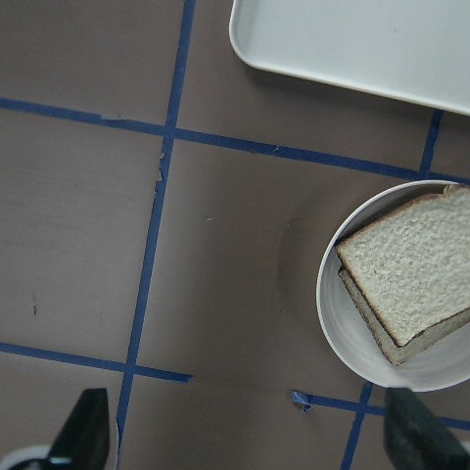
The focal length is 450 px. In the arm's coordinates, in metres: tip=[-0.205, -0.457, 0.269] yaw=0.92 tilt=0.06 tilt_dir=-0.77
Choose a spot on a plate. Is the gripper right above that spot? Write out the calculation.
Plate: at (469, 350)
Going straight down, the gripper lands at: (222, 246)
Error right in the image ≈ 0.243 m
Error up in the image ≈ -0.103 m
Image right, in the arm's axes = (cos(yaw), sin(yaw)) = (cos(0.92), sin(0.92)) = (0.606, 0.796)
Image up, in the arm's axes = (-sin(yaw), cos(yaw)) = (-0.796, 0.606)
Move = error right · image right + error up · image up = 0.243 · (0.606, 0.796) + (-0.103) · (-0.796, 0.606) = (0.229, 0.131) m
Goal = tip + move = (-0.205, -0.457) + (0.229, 0.131) = (0.024, -0.326) m
Length of the move = √(0.229² + 0.131²) = 0.264 m
Lined up (within 0.02 m)? 0.264 ≥ 0.02, so no
